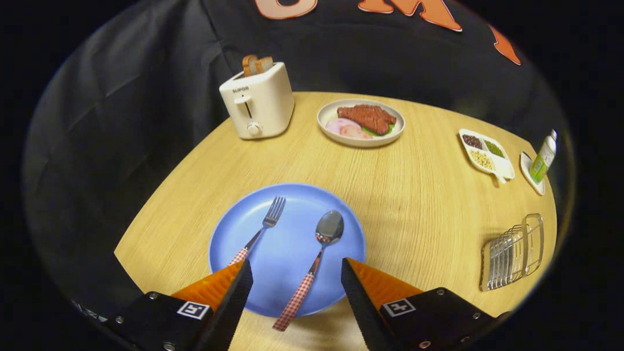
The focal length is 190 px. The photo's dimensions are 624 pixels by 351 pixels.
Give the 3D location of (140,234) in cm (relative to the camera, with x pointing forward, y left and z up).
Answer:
(27.1, 37.7, -14.6)

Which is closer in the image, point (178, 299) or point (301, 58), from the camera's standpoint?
point (178, 299)

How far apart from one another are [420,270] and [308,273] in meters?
0.15

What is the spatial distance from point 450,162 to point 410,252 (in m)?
0.23

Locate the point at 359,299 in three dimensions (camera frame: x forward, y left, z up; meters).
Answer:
(0.088, -0.030, -0.084)

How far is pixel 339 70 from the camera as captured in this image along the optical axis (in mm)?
613

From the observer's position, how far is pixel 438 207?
24.8 cm

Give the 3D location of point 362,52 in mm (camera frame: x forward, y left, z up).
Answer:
(513, -187, 492)

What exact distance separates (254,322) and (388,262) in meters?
0.20

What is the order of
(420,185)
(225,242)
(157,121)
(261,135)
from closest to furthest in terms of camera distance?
(225,242)
(420,185)
(261,135)
(157,121)

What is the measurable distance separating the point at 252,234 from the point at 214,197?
0.14 m

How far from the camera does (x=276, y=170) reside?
36.1 cm

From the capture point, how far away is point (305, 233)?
253mm

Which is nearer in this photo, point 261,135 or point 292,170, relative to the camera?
point 292,170

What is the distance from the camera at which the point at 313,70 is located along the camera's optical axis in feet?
2.14

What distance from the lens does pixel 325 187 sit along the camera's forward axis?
315 millimetres

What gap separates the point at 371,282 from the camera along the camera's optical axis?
0.325ft

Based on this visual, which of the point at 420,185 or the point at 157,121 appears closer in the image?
the point at 420,185

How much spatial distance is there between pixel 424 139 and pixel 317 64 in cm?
52.7

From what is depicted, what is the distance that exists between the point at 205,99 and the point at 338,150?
773 mm

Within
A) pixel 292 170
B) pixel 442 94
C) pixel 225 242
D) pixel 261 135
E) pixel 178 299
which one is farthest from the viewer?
pixel 442 94

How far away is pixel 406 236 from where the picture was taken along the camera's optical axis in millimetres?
228

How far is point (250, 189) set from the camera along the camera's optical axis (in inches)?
13.23
